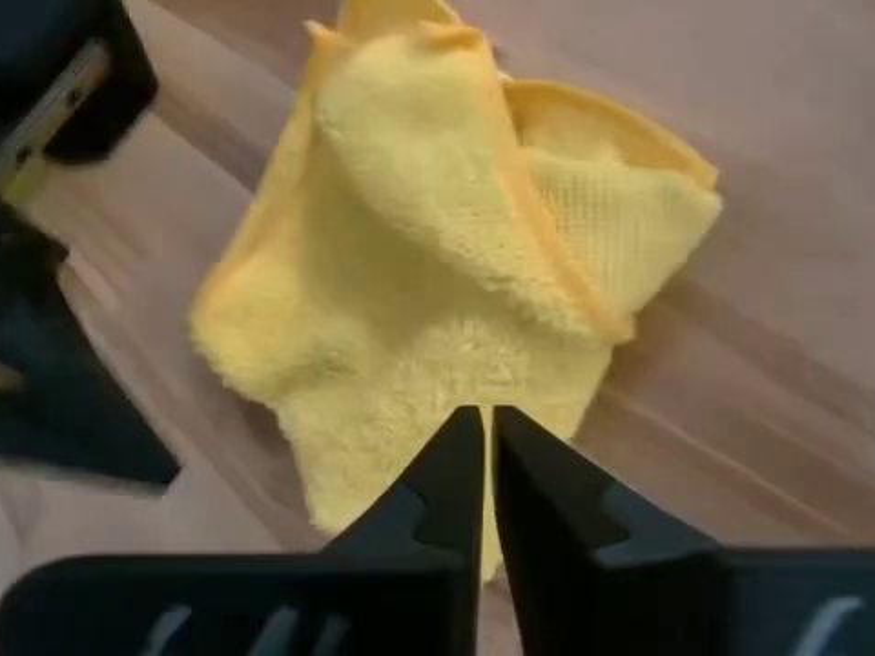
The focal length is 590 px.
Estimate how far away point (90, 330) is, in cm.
28.1
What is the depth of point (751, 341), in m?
0.14
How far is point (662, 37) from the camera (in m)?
0.17
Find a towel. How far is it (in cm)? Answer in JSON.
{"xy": [483, 210], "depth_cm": 15.1}
